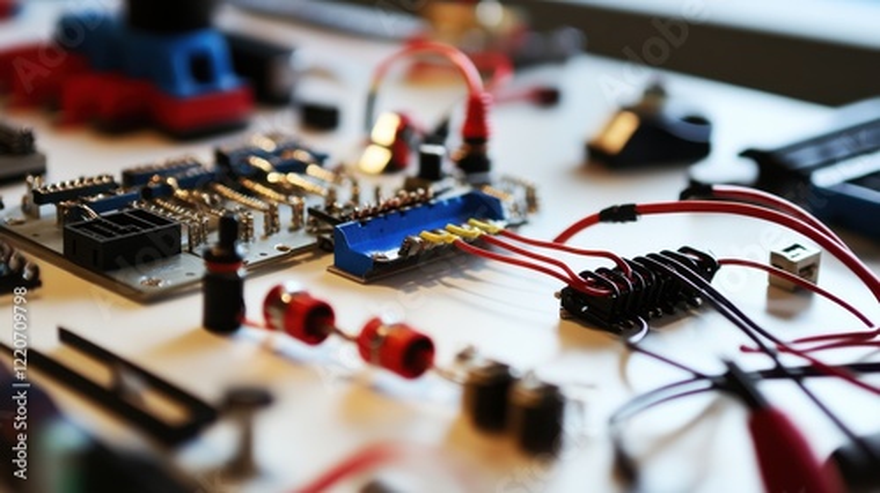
- camera depth of the black connector housing at pixel <638, 291> (centimeters): 41
- the electrical terminal block at pixel <407, 235> range from camera (centimeters): 45
